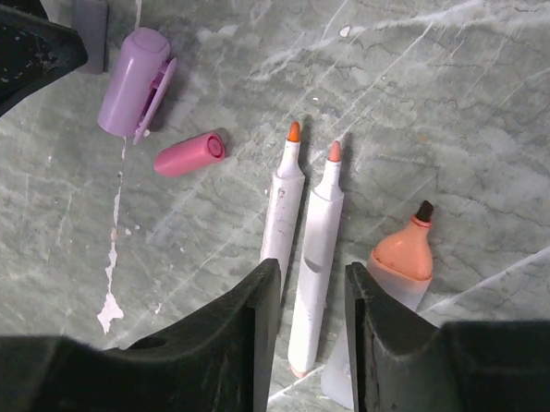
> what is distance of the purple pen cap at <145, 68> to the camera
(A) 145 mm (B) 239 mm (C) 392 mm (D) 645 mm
A
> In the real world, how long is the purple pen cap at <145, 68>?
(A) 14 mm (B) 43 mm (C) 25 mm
B
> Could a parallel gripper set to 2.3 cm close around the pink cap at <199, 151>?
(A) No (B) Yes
B
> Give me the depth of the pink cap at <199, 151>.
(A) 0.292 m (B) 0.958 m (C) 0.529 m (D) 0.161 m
D
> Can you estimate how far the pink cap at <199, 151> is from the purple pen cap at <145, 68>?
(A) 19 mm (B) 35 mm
B
